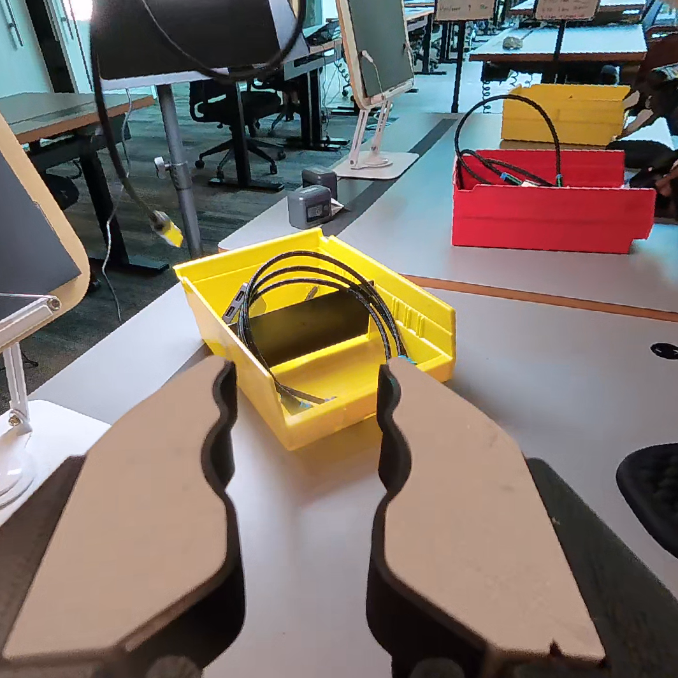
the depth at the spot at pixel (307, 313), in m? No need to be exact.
0.61
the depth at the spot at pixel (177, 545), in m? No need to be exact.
0.07
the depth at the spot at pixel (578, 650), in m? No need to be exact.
0.06
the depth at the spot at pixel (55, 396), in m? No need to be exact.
0.60
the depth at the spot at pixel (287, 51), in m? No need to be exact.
0.56
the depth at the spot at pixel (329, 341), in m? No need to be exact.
0.65
